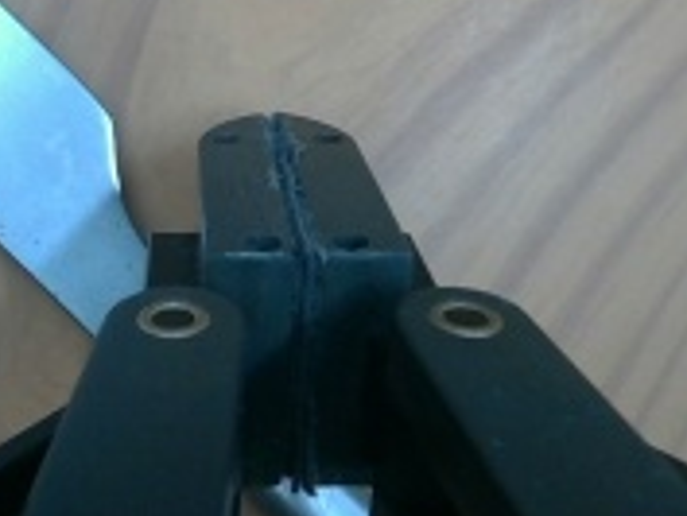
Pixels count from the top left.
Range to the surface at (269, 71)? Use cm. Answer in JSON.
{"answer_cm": 11.1}

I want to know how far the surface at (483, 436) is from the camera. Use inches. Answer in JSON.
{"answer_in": 2.5}

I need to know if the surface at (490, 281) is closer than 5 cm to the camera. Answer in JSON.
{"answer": false}

